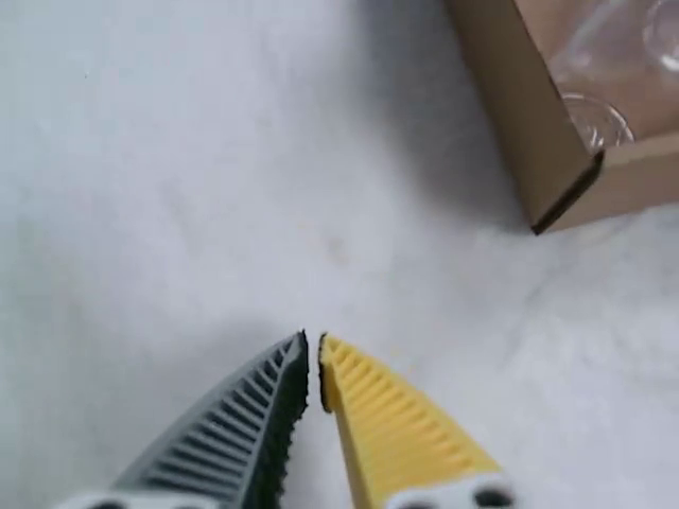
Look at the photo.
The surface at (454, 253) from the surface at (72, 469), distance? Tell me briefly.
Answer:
About 14.6 cm.
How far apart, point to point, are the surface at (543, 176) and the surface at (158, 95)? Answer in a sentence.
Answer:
The distance is about 14.5 cm.
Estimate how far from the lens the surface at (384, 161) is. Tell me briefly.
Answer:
About 17.4 cm from the camera.
